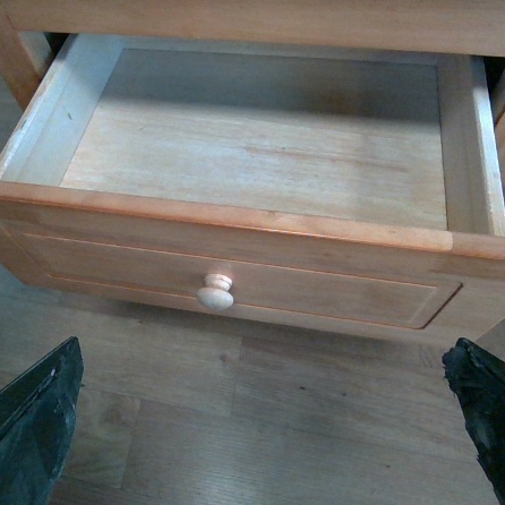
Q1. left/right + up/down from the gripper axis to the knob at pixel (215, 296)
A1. 1 centimeter to the left, then 11 centimeters down

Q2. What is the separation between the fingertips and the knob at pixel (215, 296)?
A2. 20 centimeters

